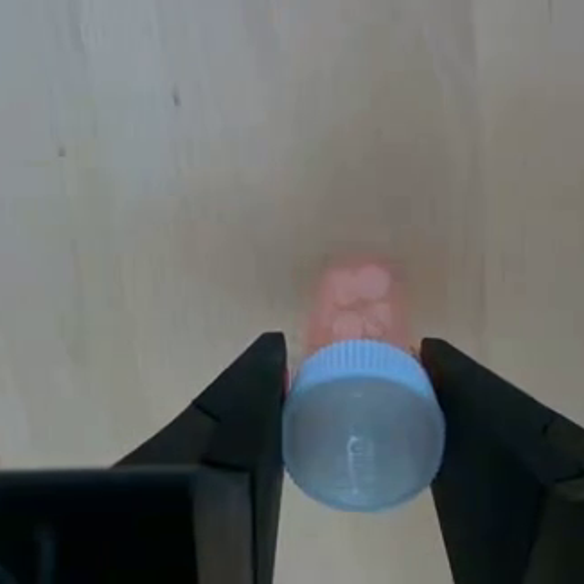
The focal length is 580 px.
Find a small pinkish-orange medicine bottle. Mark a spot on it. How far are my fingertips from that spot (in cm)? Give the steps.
Where the fingertips would meet: pixel (363, 368), depth ≈ 11.0 cm
Small pinkish-orange medicine bottle: pixel (358, 304), depth ≈ 14.6 cm
Ahead = object depth − fingertip depth = 14.6 − 11.0 = 3.6 cm
Right of the fingertips ≈ 0.2 cm
Down from the fingertips ≈ -1.0 cm
Total distance = √(ahead² + right² + down²) = √(3.6² + 0.2² + (-1.0)²) = 3.7 cm
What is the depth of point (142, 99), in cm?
14.1
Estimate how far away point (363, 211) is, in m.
0.143
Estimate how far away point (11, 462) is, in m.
0.165
